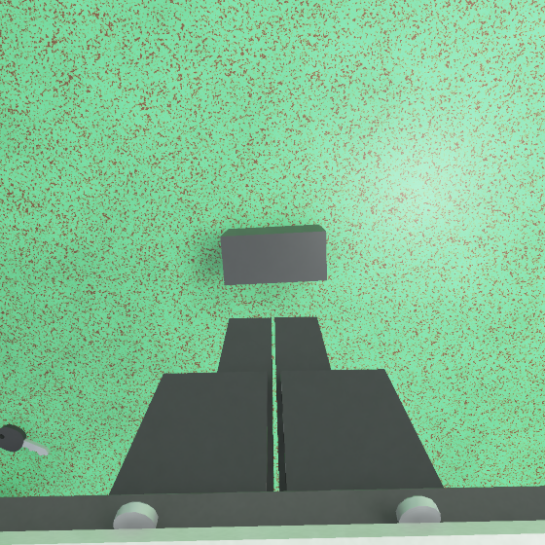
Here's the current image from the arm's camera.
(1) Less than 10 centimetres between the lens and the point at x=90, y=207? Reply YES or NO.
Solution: NO
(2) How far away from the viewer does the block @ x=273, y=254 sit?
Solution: 19.7 centimetres
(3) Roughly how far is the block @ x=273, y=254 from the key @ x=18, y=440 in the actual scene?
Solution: 23.8 centimetres
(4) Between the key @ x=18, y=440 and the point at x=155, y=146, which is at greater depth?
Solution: The key @ x=18, y=440
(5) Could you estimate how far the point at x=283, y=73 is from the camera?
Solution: 20.6 centimetres
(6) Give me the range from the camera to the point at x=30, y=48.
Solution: 20.4 centimetres
